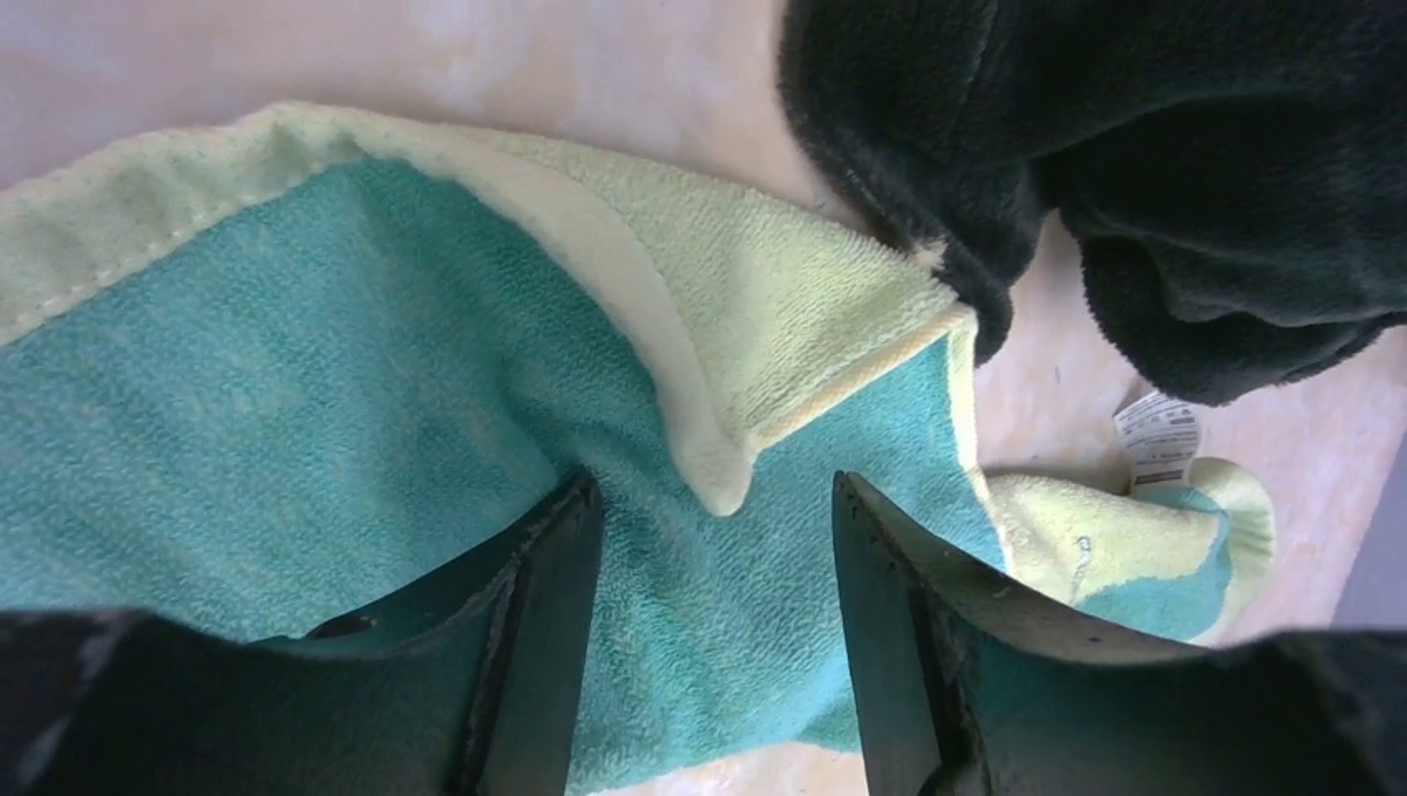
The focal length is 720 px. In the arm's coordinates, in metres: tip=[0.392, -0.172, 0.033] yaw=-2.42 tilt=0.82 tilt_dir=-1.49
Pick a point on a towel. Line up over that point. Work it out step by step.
Towel: at (359, 315)
Going straight down, the gripper lands at: (709, 487)
Offset right in the picture ≈ -0.062 m
Offset up in the picture ≈ 0.040 m
Picture right, in the arm's axes = (cos(yaw), sin(yaw)) = (cos(-2.42), sin(-2.42)) = (-0.751, -0.661)
Picture up, in the arm's axes = (-sin(yaw), cos(yaw)) = (0.661, -0.751)
Move = offset right · picture right + offset up · picture up = -0.062 · (-0.751, -0.661) + 0.040 · (0.661, -0.751) = (0.073, 0.011) m
Goal = tip + move = (0.392, -0.172) + (0.073, 0.011) = (0.465, -0.161) m
Distance to move = √(0.073² + 0.011²) = 0.074 m
Lined up to begin with (within 0.02 m)? 0.074 ≥ 0.02, so no
